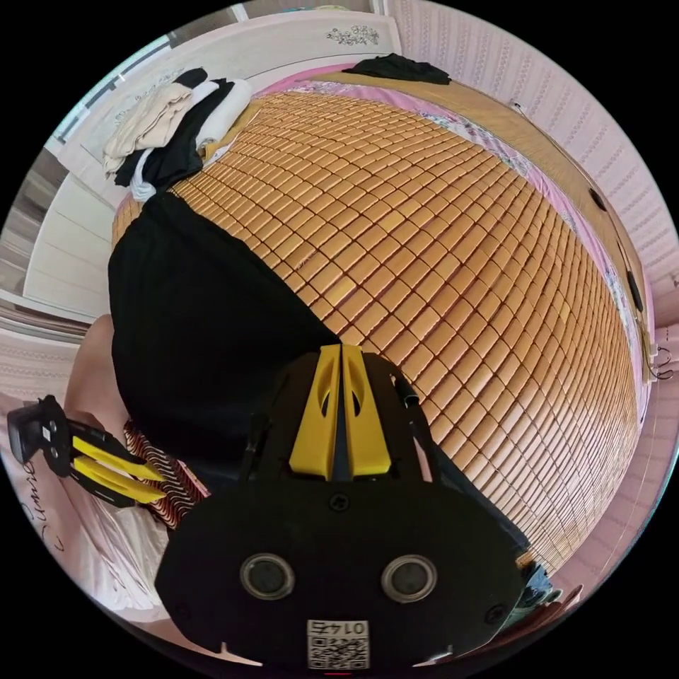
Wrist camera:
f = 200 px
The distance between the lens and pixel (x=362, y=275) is 26 cm.
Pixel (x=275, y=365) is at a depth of 24 cm.
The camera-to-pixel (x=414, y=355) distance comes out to 24 cm.
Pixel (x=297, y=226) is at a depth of 28 cm.
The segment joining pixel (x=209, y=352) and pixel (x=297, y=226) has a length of 23 cm.
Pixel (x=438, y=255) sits 26 cm from the camera.
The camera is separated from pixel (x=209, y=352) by 24 cm.
